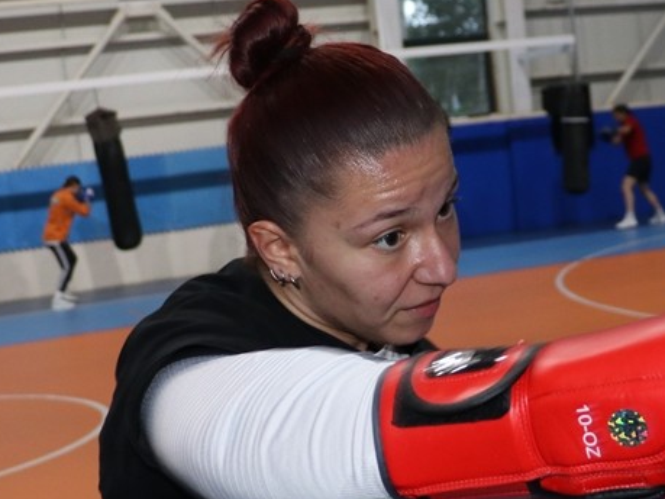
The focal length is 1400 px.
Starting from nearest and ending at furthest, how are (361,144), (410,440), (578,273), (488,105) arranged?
(410,440) → (361,144) → (578,273) → (488,105)

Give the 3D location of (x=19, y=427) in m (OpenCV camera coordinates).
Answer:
(-1.85, 1.06, 8.37)

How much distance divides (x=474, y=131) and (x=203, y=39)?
3598 millimetres

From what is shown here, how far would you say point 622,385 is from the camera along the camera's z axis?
103cm

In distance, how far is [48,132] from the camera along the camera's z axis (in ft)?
55.4

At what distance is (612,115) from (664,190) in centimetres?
129

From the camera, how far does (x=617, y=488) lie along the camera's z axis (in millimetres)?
1066

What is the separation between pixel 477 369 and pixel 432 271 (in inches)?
17.8

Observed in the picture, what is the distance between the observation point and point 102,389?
938 cm

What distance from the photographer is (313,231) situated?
1553 mm

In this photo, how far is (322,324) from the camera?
5.33 ft

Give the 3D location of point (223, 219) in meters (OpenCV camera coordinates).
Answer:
(-1.30, -0.35, 17.16)

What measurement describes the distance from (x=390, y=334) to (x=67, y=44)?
1579 centimetres

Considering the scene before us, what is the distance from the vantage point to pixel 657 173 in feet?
62.1

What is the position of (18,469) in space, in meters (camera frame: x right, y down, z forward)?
(-1.61, 1.13, 7.24)

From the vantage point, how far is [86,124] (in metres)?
16.4

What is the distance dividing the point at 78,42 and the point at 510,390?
16345mm

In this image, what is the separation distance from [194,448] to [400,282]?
1.52 ft

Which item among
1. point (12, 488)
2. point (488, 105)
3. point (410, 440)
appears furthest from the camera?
point (488, 105)

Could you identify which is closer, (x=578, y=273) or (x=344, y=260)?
(x=344, y=260)

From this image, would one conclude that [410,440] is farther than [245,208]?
No

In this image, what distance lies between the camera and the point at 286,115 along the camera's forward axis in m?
1.57

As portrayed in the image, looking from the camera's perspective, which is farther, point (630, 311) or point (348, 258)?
point (630, 311)
